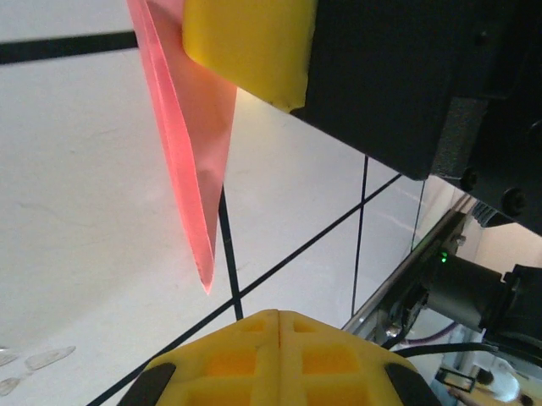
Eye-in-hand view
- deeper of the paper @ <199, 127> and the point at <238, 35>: the paper @ <199, 127>
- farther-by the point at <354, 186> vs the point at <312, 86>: 5 in
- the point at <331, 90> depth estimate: 3 in
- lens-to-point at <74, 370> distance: 4 in
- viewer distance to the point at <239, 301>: 6 in
